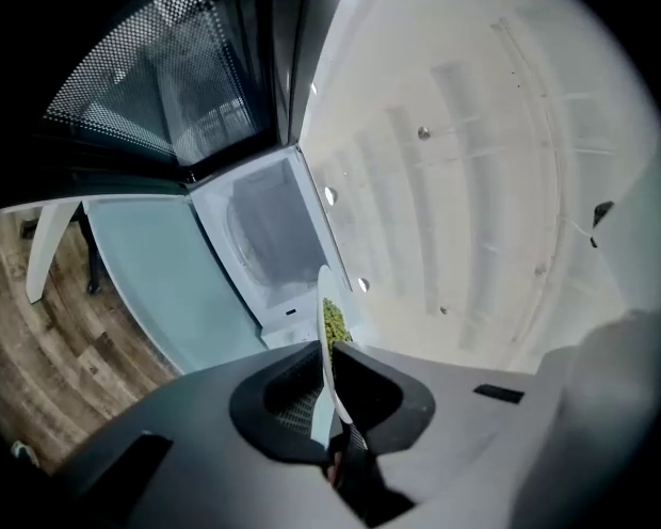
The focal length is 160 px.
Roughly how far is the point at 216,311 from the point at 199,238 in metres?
0.155

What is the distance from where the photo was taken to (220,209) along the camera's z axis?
295 millimetres

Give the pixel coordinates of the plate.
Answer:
(324,352)

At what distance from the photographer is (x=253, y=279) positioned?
35.4 cm

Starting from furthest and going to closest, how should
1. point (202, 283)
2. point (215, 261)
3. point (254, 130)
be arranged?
point (215, 261) → point (202, 283) → point (254, 130)

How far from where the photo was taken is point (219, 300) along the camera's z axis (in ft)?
0.883

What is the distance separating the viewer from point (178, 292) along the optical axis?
0.571 ft

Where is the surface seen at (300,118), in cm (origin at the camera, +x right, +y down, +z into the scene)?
(-3.8, -18.7, 16.2)

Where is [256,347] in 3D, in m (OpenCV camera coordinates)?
(-0.168, 0.190, 0.324)

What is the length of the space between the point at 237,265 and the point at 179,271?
129 millimetres

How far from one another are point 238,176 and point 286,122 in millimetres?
154

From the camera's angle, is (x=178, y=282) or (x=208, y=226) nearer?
(x=178, y=282)

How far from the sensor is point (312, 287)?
0.380 metres

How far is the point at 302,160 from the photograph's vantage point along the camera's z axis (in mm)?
274

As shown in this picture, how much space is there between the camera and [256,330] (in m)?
0.362

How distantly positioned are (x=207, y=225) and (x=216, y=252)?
58 millimetres

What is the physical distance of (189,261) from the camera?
221 mm

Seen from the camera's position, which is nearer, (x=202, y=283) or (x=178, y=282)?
(x=178, y=282)
